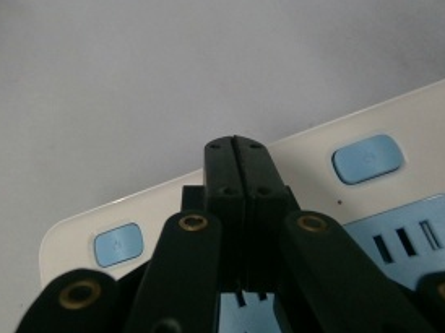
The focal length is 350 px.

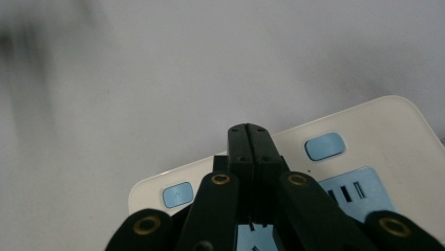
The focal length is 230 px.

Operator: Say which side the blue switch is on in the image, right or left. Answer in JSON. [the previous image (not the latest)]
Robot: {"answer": "right"}
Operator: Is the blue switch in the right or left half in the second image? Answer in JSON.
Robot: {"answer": "right"}
